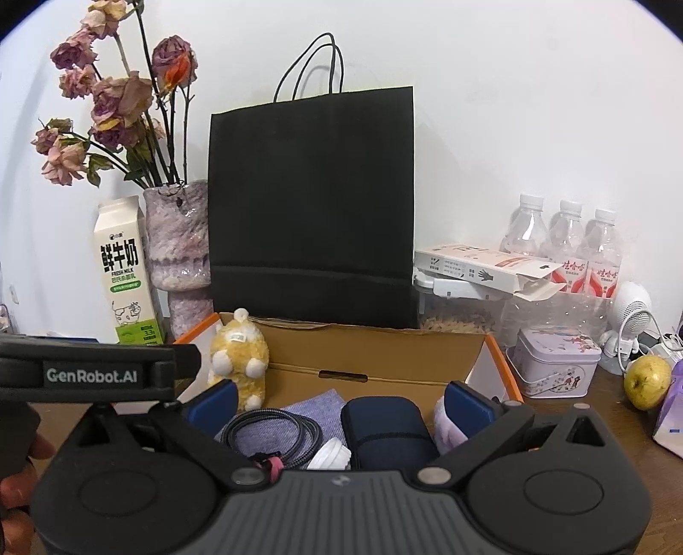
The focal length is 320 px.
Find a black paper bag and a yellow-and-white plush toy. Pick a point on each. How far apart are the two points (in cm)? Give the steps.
Black paper bag: pixel (312, 205), depth: about 32.6 cm
Yellow-and-white plush toy: pixel (239, 354), depth: about 26.2 cm
Gap in the image plane: about 16.1 cm
Depth gap = 32.6 - 26.2 = 6.4 cm
Distance = sqrt(gap in the image plane^2 + depth gap^2) = sqrt(16.1^2 + 6.4^2) = 17.3 cm
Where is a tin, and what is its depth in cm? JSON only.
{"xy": [554, 367], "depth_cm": 29.6}
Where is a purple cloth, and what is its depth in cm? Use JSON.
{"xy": [315, 405], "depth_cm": 31.4}
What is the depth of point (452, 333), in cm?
32.9
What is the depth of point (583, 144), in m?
0.306
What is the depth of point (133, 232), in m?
0.366
